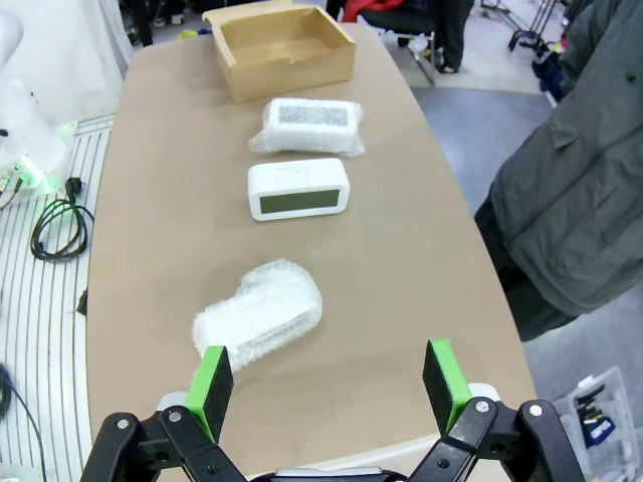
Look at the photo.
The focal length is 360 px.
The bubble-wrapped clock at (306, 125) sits 0.544 metres from the camera.
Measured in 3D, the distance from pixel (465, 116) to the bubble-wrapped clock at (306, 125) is 1.810 metres.
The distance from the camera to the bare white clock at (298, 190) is 0.472 metres.
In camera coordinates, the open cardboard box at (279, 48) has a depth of 0.731 metres.
